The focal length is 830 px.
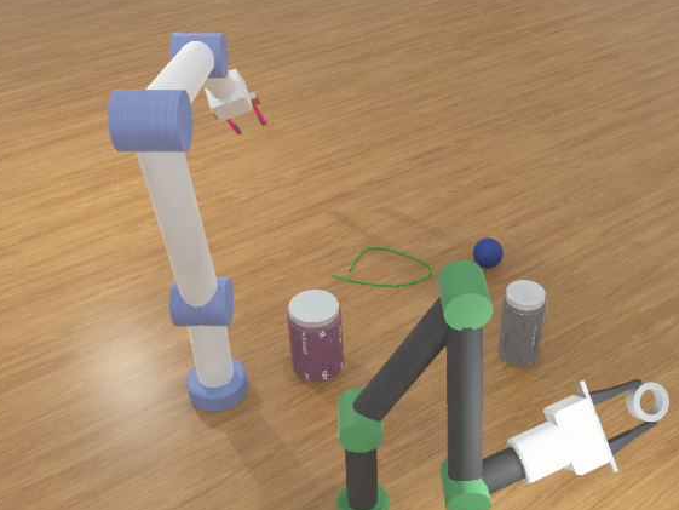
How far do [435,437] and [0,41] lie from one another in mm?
1902

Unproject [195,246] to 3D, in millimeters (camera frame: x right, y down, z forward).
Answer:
(-187, -11, 1100)

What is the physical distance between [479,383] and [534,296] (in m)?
0.39

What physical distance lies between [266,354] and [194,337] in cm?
18.9

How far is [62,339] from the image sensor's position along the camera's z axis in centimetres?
144.5

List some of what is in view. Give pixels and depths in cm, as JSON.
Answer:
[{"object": "ball", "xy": [488, 253], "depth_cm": 151.9}, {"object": "jar", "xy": [522, 322], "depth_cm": 128.3}]

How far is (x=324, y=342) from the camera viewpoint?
4.214 ft

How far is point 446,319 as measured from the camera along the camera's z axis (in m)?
0.88

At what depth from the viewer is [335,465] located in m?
1.20

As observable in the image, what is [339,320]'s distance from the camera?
1.29 m

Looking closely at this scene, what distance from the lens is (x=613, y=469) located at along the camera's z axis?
99.4 centimetres

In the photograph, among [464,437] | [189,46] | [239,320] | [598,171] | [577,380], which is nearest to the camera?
[464,437]

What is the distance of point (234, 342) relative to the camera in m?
1.42

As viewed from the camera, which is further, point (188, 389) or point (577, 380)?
point (188, 389)

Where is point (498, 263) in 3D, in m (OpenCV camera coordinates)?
(0.296, 0.016, 1.535)

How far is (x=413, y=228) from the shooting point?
1.67 m

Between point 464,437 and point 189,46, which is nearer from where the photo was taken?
point 464,437

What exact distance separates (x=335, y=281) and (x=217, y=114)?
36.6 cm
